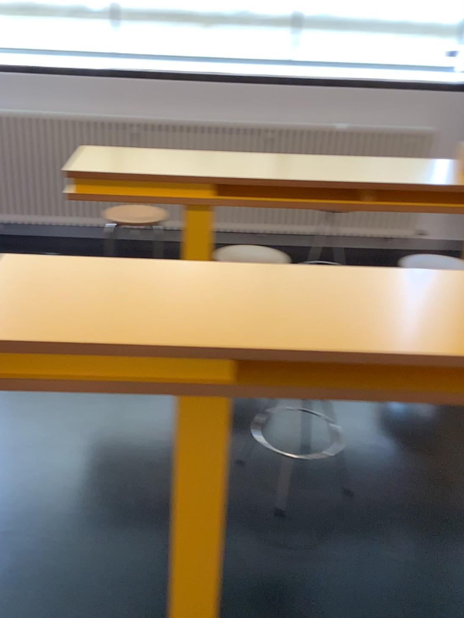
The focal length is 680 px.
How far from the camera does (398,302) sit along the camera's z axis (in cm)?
164

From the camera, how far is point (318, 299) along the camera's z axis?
1.62 m

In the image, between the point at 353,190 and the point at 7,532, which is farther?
the point at 353,190

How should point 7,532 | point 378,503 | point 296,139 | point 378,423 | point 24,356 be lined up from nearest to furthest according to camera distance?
point 24,356 < point 7,532 < point 378,503 < point 378,423 < point 296,139

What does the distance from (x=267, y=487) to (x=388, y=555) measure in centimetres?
46

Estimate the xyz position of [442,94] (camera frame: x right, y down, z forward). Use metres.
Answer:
(1.36, -1.38, 4.42)

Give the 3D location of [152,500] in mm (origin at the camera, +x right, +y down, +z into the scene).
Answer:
(-268, 642, 2256)

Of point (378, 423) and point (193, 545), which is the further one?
point (378, 423)

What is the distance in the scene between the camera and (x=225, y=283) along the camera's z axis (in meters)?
1.67

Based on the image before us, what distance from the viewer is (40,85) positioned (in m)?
4.23

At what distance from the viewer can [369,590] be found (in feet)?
6.47

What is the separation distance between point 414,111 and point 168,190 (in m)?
2.29

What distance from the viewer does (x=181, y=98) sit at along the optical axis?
14.2 feet

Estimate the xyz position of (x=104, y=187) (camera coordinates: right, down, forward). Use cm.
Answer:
(-54, -51, 281)

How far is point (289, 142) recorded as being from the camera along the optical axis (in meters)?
4.19

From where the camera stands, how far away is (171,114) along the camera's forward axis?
169 inches

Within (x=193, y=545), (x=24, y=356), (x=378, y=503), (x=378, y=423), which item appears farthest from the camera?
(x=378, y=423)

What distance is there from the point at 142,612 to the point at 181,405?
2.41 feet

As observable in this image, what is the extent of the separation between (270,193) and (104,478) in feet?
4.27

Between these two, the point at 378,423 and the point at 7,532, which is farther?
the point at 378,423

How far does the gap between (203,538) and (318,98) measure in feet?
11.3

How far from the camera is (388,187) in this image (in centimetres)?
285

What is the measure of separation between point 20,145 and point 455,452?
10.6 feet
